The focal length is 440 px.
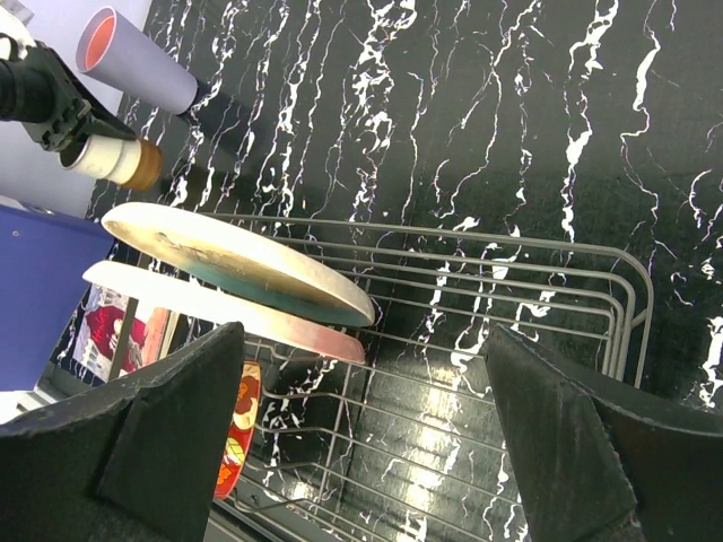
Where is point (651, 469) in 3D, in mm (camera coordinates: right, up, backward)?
(40, -27, -62)

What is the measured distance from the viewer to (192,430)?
0.106 metres

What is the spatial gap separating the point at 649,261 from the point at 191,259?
342mm

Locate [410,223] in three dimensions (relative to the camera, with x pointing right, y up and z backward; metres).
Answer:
(0.040, 0.048, -0.402)

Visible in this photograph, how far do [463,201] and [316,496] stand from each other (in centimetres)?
29.3

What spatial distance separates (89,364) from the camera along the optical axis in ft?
2.023

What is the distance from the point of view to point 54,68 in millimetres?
461

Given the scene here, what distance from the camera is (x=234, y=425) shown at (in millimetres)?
330

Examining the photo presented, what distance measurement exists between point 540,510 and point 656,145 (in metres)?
0.306

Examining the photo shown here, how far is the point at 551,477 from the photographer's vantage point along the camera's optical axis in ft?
0.314

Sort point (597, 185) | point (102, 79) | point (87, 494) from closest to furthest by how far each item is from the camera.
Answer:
1. point (87, 494)
2. point (597, 185)
3. point (102, 79)

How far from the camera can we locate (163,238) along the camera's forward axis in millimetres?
311

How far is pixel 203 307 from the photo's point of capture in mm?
237

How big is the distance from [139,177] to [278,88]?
0.709 feet

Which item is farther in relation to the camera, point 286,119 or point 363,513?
point 286,119

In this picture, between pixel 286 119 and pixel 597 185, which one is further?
pixel 286 119

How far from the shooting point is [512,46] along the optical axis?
0.385 metres
